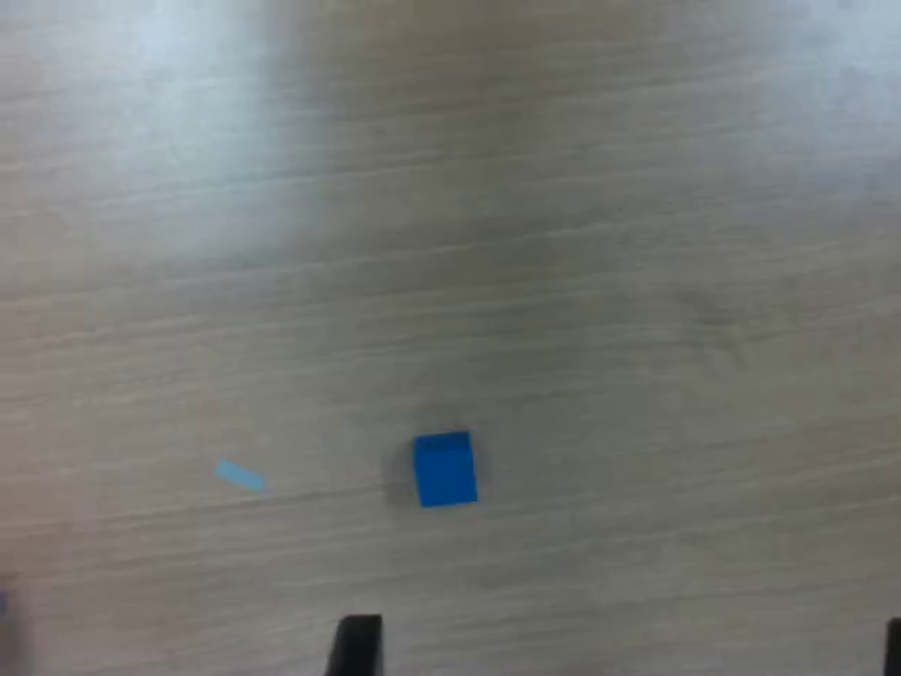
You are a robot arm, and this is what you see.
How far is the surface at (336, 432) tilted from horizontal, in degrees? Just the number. 0
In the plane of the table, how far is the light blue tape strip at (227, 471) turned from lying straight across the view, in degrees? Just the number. 26
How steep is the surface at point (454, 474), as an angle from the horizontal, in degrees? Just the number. 2
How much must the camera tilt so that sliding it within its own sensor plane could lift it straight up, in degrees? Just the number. 80
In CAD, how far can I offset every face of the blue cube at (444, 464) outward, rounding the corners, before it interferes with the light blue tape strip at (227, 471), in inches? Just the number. 2.8
